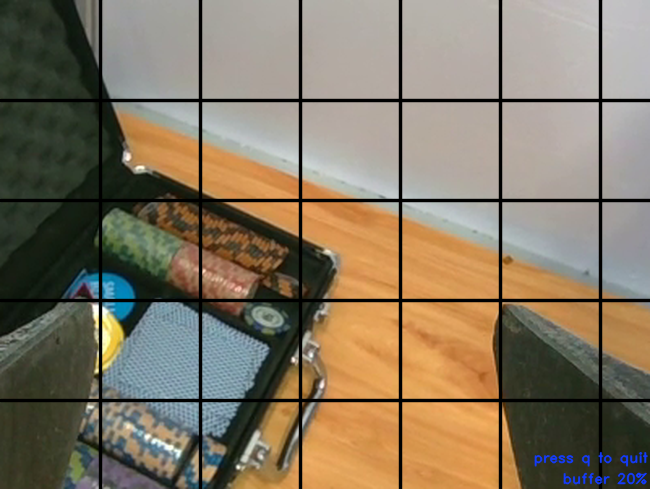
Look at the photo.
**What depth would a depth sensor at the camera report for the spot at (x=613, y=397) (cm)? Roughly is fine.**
10 cm

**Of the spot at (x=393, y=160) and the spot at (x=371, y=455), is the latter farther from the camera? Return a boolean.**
false

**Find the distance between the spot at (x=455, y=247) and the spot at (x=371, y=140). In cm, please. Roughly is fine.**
14 cm

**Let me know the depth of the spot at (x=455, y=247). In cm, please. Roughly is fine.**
71 cm

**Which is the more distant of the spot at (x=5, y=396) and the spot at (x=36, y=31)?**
the spot at (x=36, y=31)

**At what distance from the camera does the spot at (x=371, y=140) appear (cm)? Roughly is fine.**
70 cm

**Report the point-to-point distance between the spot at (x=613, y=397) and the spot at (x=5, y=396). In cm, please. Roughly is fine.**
9 cm

